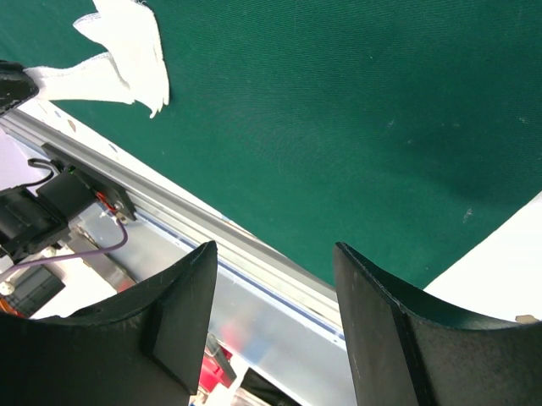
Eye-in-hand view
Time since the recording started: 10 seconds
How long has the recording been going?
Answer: 10 seconds
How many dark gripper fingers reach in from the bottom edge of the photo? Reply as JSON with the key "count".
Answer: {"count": 2}
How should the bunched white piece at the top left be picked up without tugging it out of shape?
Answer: Pinch it gently and lift slowly.
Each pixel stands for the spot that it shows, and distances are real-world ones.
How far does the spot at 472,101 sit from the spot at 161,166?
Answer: 10.8 inches.
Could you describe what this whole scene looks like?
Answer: A dark green cloth-like surface fills much of the view, with a crumpled white piece of material at the top left next to a dark tip. A metal rail runs diagonally along the edge, with cables and dark equipment beyond it. Two dark gripper fingers reach in from the bottom.
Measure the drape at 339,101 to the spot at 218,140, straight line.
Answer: 4.2 inches.
